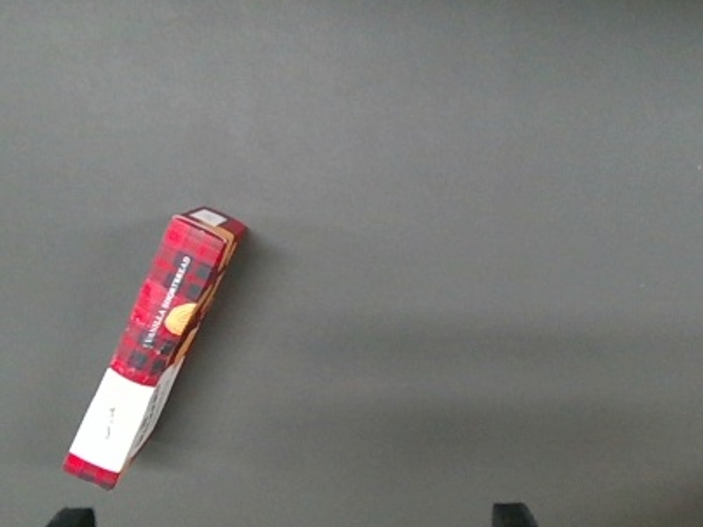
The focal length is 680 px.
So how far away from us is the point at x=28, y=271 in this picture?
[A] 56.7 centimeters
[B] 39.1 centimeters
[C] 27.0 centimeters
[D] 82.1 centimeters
[A]
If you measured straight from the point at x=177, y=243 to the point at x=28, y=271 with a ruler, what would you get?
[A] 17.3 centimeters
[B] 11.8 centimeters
[A]
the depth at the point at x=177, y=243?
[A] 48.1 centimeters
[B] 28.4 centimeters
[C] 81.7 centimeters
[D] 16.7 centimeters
[A]
